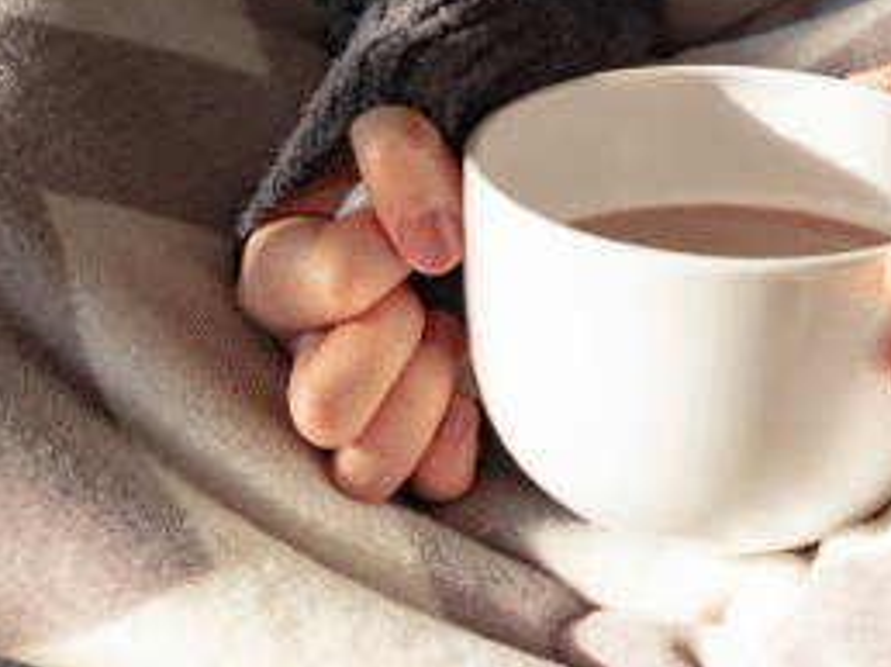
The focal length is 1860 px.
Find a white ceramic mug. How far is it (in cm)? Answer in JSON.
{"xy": [688, 326], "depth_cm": 35.9}
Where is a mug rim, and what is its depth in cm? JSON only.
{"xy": [682, 77], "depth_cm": 43.7}
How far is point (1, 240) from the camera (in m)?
0.428
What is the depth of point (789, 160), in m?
0.440
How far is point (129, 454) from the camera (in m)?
0.431
